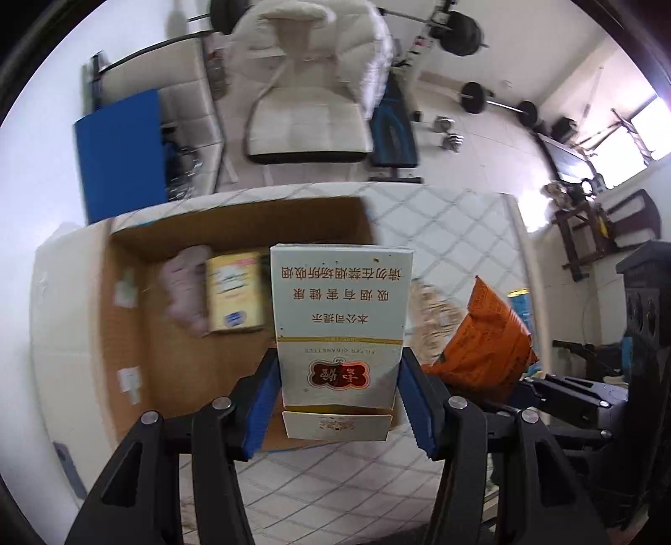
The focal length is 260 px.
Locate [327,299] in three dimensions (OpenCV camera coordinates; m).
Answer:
(-0.005, 0.007, 0.122)

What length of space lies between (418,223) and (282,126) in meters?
0.653

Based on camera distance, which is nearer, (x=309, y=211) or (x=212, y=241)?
(x=309, y=211)

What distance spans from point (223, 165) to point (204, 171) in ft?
0.292

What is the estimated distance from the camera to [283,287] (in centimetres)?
12.0

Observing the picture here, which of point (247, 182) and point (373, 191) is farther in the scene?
point (247, 182)

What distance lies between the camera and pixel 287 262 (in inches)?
4.63

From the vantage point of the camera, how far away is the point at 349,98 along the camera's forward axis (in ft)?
2.685

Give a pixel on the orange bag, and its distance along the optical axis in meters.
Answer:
(487, 344), 0.134 meters

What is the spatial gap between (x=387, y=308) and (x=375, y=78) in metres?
1.040

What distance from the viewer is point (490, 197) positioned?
44.9 cm

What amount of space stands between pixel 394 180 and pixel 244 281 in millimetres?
1154

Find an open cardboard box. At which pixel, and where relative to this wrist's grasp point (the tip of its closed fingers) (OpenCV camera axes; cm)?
(126, 310), offset (-28.5, 0.0, 12.9)

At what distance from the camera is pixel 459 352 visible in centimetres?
14.6

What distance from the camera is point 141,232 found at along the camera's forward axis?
0.794 feet

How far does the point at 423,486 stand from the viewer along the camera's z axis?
320 mm

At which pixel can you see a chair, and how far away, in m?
(310,126), 0.768 m

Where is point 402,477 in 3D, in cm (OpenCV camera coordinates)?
(10.5, 31.2, 32.0)

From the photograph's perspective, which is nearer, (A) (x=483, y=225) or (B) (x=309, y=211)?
(B) (x=309, y=211)

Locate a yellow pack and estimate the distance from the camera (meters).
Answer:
[235, 294], 0.294 meters

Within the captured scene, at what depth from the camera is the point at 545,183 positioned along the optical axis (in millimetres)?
1533

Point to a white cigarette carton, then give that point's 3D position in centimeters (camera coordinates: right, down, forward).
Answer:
[341, 323], at (0.2, 1.9, 12.5)
